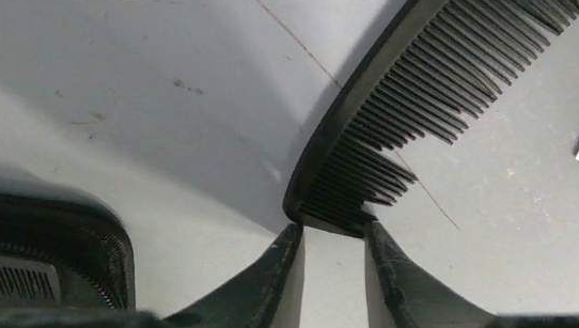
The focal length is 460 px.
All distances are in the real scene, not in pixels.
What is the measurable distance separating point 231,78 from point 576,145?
9.8cm

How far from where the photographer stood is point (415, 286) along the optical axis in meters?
0.087

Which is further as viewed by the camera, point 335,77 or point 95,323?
point 335,77

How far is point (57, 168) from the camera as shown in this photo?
0.462ft

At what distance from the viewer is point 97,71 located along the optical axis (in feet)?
0.395

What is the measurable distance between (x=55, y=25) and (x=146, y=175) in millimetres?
46

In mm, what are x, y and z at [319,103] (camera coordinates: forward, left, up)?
(121, -8, 16)

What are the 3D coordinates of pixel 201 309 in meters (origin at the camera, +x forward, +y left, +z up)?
(0.081, 0.015, -0.025)

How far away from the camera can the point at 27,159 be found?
14.0 centimetres

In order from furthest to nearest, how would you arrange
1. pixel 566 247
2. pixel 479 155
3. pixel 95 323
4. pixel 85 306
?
1. pixel 85 306
2. pixel 566 247
3. pixel 479 155
4. pixel 95 323

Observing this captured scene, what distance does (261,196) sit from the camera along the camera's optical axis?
0.142 metres

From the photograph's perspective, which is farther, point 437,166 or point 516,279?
point 516,279

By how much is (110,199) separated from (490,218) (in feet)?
0.392

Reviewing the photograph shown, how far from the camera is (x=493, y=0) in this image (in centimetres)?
10.1

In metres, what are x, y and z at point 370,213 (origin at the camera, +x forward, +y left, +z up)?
(0.143, -0.026, -0.015)

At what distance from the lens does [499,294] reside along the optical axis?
0.165 metres

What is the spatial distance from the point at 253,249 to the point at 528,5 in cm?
10.9

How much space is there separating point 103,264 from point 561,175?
14.3cm

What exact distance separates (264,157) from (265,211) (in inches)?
0.82

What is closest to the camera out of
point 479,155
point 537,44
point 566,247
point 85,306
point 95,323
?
point 95,323

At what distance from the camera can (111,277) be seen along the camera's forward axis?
0.153 m

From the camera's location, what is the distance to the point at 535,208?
13.8 centimetres

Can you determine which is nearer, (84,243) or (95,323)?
(95,323)
